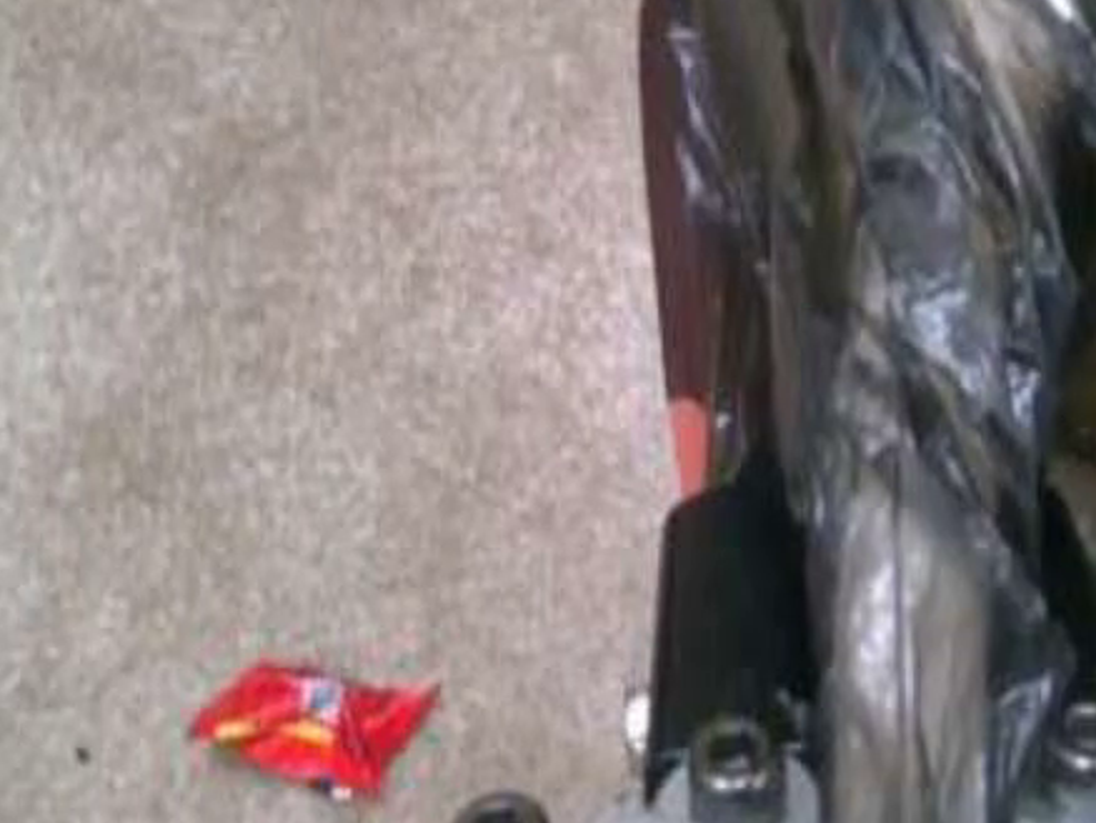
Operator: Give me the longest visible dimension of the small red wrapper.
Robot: Approximately 71 mm.
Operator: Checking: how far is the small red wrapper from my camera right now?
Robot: Approximately 433 mm.
